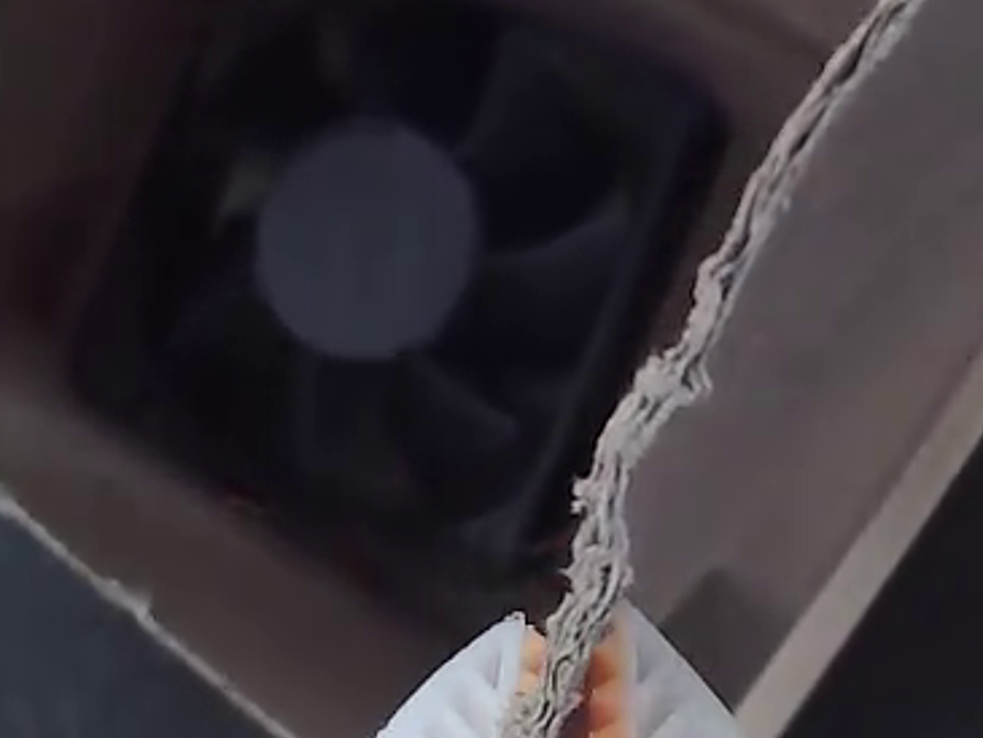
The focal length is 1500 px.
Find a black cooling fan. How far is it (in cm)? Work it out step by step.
Location: (394, 294)
Edge pixels: (286, 518), (500, 9)
Apparent size = sqrt((500 - 286)^2 + (518 - 9)^2) = 552 px
Actual size: about 10.0 cm
Distance = focal length * actual size / apparent size = 1500 * 10.0 / 552 = 27.2 cm
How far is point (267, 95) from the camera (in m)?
0.265
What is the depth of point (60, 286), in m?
0.285
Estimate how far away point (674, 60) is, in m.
0.269
